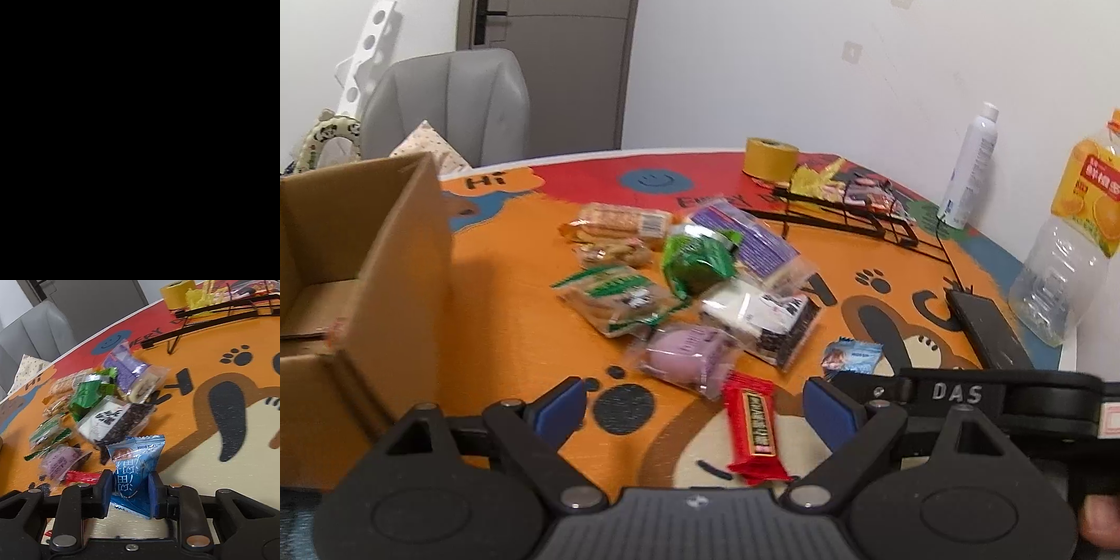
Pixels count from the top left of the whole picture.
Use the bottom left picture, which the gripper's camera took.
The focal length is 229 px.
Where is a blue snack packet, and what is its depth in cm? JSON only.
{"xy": [136, 464], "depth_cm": 13.8}
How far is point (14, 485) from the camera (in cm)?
25.6
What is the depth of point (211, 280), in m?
0.329
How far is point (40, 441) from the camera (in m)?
0.240
